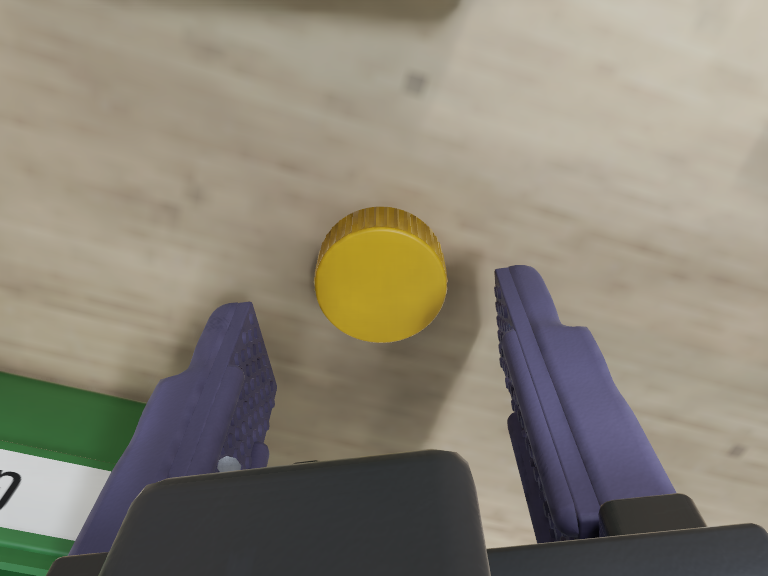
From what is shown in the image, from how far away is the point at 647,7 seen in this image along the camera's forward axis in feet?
0.50

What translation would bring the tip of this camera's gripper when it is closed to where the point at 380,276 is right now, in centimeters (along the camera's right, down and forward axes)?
(0.0, -1.4, 1.4)

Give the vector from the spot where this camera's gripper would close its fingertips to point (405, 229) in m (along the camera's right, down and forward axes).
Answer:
(0.007, -0.027, 0.009)

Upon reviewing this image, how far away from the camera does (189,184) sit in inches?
6.90

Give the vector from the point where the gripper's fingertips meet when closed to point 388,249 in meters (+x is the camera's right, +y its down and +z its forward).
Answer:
(0.002, -0.022, 0.010)

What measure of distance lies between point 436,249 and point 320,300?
3.6 cm

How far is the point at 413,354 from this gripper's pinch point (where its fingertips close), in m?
0.05

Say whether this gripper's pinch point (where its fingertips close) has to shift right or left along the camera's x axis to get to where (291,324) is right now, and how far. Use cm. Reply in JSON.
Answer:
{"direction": "left", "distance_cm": 2.9}

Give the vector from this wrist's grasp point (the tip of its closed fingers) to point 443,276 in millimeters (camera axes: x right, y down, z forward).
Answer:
(18, -14, 14)

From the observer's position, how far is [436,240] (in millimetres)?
179

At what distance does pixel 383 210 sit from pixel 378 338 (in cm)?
3.8

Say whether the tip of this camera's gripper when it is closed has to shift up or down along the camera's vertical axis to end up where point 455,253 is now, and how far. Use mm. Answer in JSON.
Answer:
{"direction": "up", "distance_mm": 21}

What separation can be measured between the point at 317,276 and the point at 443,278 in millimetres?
35

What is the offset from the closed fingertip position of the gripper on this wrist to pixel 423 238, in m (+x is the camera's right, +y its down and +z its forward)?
(0.012, -0.025, 0.011)

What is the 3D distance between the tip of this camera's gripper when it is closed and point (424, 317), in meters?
0.02

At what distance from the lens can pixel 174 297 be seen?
0.19m

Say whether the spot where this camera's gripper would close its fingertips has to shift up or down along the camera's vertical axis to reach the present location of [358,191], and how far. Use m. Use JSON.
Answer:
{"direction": "up", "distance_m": 0.039}

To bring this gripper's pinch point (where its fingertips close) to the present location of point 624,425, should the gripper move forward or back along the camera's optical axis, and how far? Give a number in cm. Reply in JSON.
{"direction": "back", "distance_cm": 6.2}

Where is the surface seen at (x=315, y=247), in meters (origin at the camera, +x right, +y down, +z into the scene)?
(-0.021, -0.012, 0.185)

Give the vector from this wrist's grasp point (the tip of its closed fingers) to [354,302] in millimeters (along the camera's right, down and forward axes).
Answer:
(-7, -7, 18)
